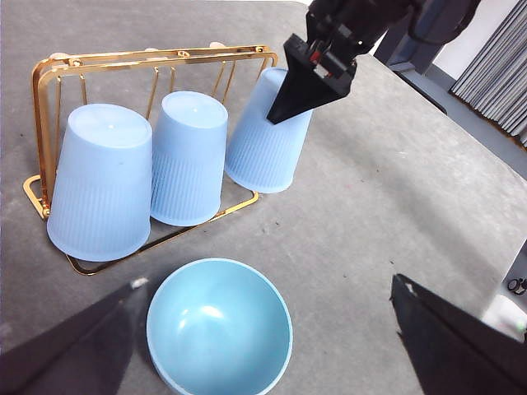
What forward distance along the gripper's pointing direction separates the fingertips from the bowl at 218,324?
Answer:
Looking down the gripper's axis, the fingertips are behind the bowl at 218,324 by 7.1 in.
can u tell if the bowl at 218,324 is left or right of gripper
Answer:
To bring the tool in line with the bowl at 218,324, nudge it left.
